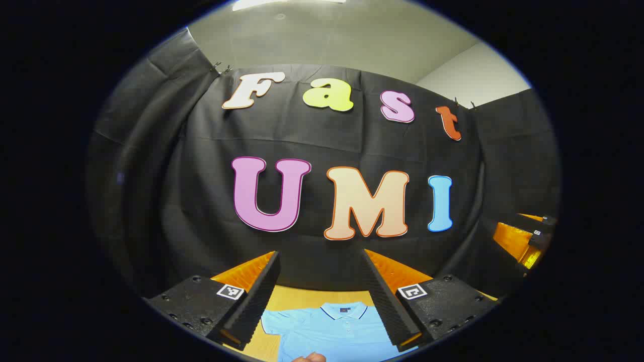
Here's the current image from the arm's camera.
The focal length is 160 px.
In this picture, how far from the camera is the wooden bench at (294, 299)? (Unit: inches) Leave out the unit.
18

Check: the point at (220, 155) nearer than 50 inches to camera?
Yes

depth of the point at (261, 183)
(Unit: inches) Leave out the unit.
21

